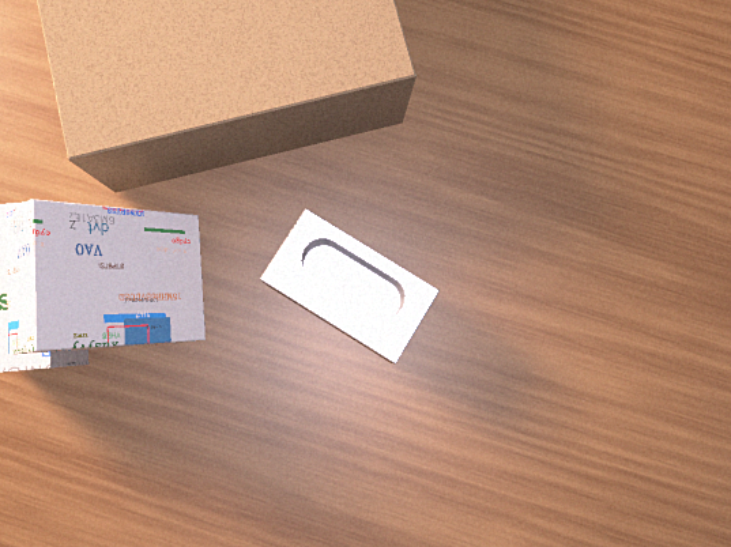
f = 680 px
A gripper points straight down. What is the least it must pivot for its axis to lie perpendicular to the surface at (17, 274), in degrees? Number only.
43
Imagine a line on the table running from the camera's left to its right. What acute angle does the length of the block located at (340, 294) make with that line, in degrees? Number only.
32
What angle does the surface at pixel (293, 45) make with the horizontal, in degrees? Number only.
0
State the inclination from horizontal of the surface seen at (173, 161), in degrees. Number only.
90
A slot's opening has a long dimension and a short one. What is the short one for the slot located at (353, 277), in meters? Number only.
0.02
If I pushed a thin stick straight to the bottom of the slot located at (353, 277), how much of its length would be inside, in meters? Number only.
0.02
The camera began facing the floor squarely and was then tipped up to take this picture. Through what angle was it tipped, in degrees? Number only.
7
